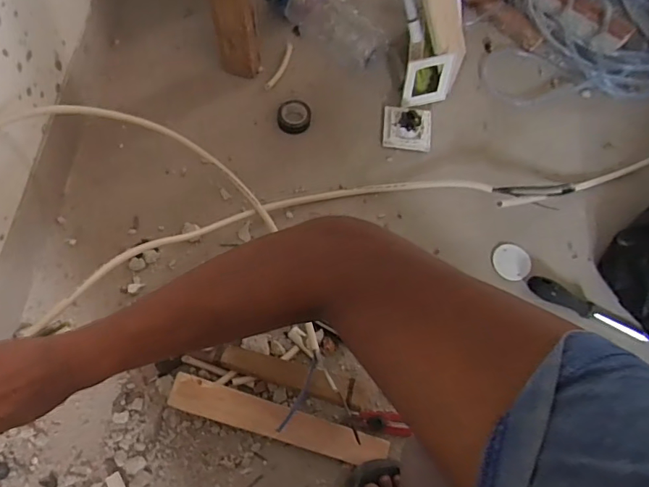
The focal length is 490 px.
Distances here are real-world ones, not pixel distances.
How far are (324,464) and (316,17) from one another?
2.516 ft

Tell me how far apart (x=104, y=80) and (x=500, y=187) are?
0.70 metres

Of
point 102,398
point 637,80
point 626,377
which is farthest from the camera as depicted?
point 637,80

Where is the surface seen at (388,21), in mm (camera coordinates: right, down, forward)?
(113, -412, 989)

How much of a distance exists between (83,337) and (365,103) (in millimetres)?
672

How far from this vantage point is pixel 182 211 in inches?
30.91

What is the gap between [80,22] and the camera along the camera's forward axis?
769mm

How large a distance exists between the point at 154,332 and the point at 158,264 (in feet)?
1.30

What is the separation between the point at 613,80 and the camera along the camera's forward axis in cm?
93.2

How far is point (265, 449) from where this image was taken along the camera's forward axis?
64.5 cm

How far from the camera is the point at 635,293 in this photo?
0.76 meters

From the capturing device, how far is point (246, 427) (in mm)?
646

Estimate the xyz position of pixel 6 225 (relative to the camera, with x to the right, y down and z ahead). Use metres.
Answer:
(-0.428, -0.024, 0.621)

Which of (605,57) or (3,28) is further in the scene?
(605,57)

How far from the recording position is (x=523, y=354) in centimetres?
24.0

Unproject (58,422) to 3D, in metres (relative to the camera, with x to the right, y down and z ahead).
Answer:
(-0.372, 0.249, 0.624)

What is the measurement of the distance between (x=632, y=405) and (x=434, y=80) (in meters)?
0.78

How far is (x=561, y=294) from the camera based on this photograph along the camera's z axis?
0.77 meters

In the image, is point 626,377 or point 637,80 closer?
point 626,377

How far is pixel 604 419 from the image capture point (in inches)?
7.86

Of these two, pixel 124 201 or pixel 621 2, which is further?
pixel 621 2

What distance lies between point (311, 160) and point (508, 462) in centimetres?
70.8

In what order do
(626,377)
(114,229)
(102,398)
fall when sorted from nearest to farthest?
1. (626,377)
2. (102,398)
3. (114,229)
